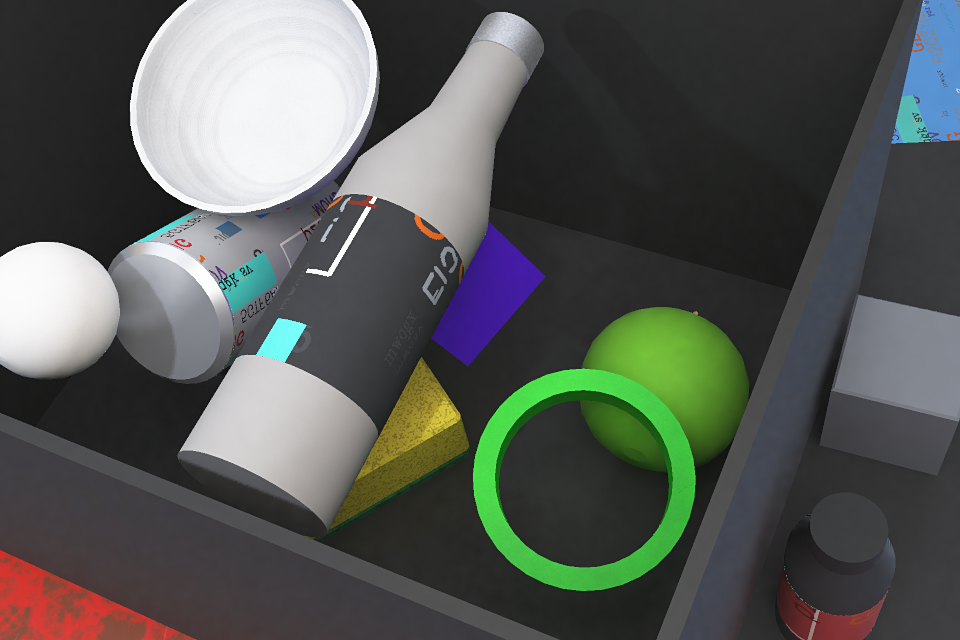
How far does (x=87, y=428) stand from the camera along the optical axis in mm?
658

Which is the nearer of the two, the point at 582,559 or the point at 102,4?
the point at 582,559

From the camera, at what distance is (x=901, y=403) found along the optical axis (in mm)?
541

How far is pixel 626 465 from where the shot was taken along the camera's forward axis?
1.973 ft

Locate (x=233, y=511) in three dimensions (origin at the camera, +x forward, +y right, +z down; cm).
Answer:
(37.1, -7.7, 6.0)

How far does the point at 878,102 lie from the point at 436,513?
0.297 metres

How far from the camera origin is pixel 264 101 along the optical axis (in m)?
0.557

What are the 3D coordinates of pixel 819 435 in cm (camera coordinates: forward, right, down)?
(60.0, 17.2, 5.8)

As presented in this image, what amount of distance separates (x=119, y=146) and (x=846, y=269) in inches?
15.61

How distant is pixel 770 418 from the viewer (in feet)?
1.274

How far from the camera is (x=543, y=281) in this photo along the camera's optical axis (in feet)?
2.206

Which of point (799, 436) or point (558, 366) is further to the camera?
point (558, 366)

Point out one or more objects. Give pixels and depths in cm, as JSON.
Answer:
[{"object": "bowl", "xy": [254, 101], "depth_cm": 55.8}, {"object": "bottle", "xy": [835, 571], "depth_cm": 47.2}]

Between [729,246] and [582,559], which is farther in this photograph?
[729,246]

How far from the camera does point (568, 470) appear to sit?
0.604 meters

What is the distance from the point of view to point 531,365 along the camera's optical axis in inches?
25.29

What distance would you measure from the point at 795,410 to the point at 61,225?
39.6 cm

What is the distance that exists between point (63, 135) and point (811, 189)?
38.2 centimetres
